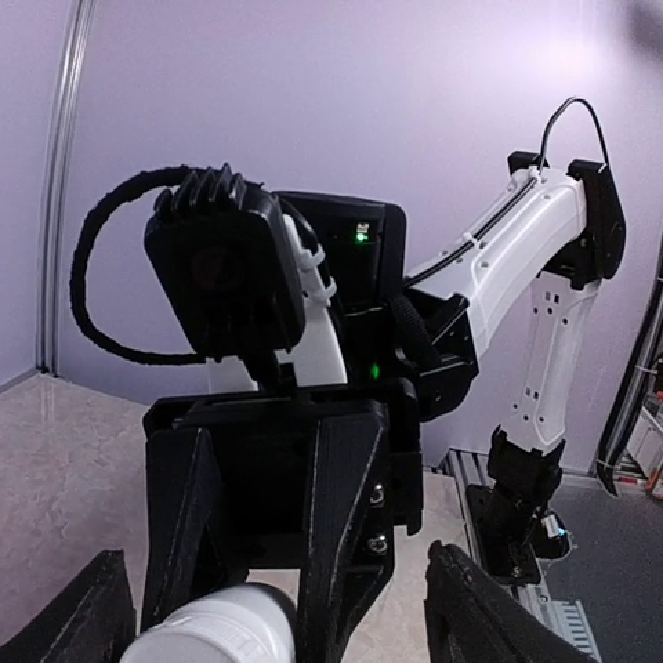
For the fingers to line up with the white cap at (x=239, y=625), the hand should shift 0.8 cm to the left.
